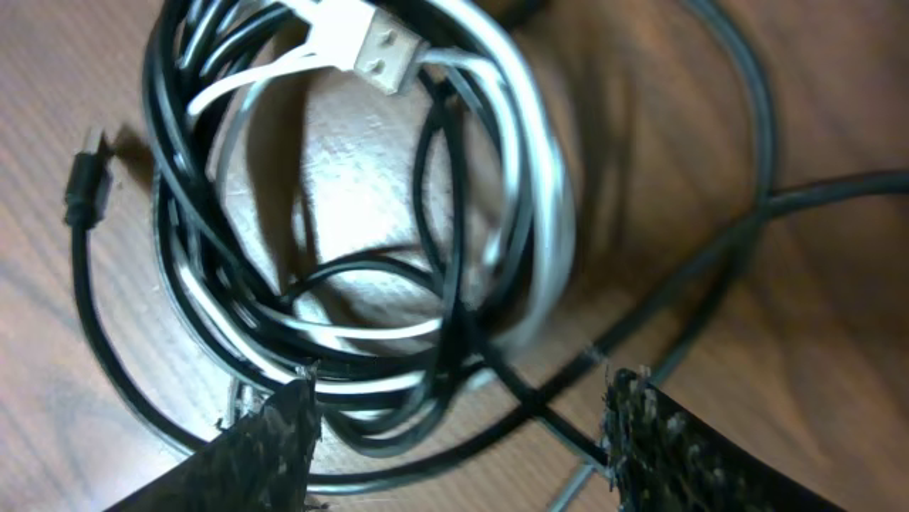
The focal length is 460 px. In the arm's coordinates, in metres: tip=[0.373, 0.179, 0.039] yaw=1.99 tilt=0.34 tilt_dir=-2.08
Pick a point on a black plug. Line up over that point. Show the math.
Black plug: pixel (90, 175)
Going straight down, the gripper lands at: (469, 374)
Error right in the picture ≈ -0.128 m
Error up in the picture ≈ 0.050 m
Picture right, in the arm's axes = (cos(yaw), sin(yaw)) = (cos(1.99), sin(1.99)) = (-0.407, 0.913)
Picture up, in the arm's axes = (-sin(yaw), cos(yaw)) = (-0.913, -0.407)
Move = error right × picture right + error up × picture up = -0.128 × (-0.407, 0.913) + 0.050 × (-0.913, -0.407) = (0.006, -0.137) m
Target = tip + move = (0.373, 0.179) + (0.006, -0.137) = (0.379, 0.042) m
Distance to move = √(0.006² + (-0.137)²) = 0.137 m
Lined up to begin with (within 0.02 m)? 0.137 ≥ 0.02, so no
